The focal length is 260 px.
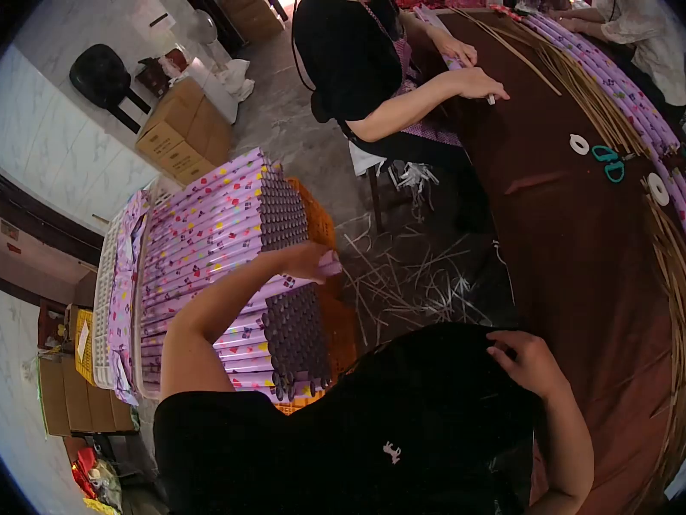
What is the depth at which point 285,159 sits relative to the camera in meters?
1.714

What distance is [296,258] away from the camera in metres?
0.451

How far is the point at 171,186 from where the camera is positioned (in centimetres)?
74.8

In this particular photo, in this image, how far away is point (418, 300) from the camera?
3.613ft

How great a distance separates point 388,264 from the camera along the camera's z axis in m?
1.219

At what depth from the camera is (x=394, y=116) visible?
1.530 ft

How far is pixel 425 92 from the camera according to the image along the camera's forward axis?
427mm

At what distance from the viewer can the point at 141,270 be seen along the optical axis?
20.97 inches

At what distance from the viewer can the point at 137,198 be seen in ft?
1.972

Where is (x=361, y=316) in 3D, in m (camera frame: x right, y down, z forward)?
(0.082, 0.265, 1.169)

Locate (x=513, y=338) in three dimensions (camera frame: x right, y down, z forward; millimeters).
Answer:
(236, 114, 299)

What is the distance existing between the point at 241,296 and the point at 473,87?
1.836 ft

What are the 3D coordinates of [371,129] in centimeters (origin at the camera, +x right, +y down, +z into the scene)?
(5.8, -26.7, 50.1)

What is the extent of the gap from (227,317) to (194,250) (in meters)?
0.440

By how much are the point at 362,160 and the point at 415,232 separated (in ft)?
1.630
